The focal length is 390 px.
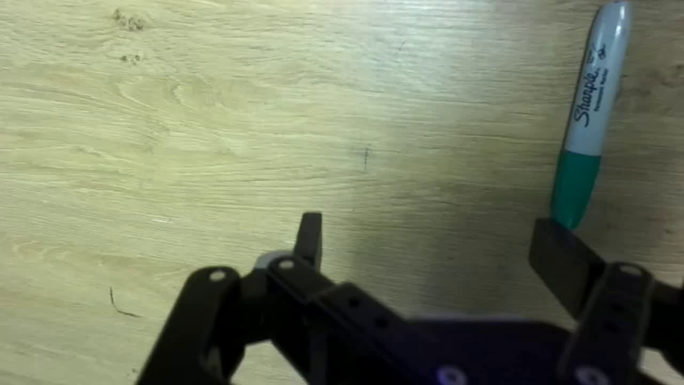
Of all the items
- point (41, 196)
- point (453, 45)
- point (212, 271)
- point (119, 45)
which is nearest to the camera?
point (212, 271)

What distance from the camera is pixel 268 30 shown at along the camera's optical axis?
10.60 inches

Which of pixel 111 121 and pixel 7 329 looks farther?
pixel 7 329

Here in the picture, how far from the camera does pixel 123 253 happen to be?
1.170 ft

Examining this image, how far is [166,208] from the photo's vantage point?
0.332 metres

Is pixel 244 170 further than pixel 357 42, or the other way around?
pixel 244 170

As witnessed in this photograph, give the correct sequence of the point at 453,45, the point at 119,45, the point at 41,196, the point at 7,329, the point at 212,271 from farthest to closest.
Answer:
1. the point at 7,329
2. the point at 41,196
3. the point at 119,45
4. the point at 453,45
5. the point at 212,271

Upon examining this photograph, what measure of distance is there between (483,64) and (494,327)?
197mm

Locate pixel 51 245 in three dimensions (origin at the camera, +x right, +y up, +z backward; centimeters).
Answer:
(-27.8, -4.9, -37.2)

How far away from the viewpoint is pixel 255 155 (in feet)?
0.986

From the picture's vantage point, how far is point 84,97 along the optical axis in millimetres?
315

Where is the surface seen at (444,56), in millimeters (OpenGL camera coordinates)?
(64, 88, -253)

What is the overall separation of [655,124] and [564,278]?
0.567 feet

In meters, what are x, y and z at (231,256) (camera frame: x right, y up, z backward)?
(-0.097, -0.053, -0.334)

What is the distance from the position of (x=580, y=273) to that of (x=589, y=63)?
156mm

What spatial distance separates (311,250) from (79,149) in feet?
0.976

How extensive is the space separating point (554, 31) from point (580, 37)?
0.015 meters

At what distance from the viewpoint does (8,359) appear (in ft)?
1.440

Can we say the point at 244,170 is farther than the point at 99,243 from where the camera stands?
No

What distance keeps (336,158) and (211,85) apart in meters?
0.107

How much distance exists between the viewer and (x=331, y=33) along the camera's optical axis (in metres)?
0.262

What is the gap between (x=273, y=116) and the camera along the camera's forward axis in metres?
0.288

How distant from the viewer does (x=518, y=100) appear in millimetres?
252
